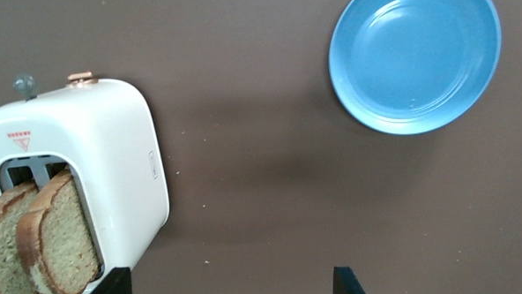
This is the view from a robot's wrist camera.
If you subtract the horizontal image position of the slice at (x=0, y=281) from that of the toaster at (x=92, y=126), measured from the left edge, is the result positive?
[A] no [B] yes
[B]
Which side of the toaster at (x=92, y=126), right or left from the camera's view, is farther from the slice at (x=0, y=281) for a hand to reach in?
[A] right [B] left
[A]
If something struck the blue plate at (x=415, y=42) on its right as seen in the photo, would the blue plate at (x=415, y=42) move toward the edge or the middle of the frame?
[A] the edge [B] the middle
[B]
